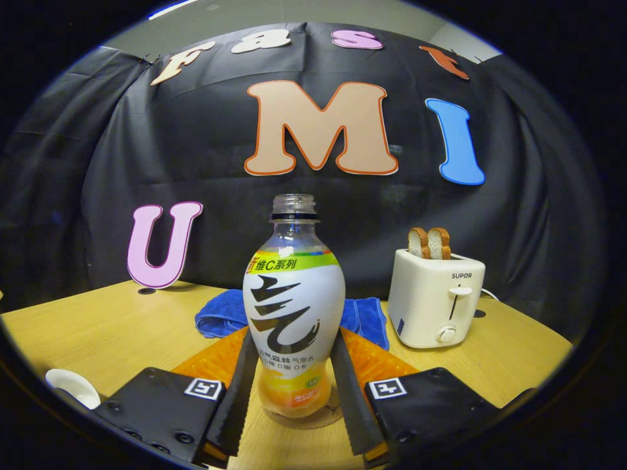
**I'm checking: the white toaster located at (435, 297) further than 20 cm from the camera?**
Yes.

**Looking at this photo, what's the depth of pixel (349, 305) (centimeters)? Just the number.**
43

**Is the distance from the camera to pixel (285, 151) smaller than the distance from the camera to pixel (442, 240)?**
No.

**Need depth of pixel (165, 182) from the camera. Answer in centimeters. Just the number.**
52

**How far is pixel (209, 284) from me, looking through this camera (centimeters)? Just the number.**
57

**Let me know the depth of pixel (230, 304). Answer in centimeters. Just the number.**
37

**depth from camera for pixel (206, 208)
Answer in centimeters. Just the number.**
53

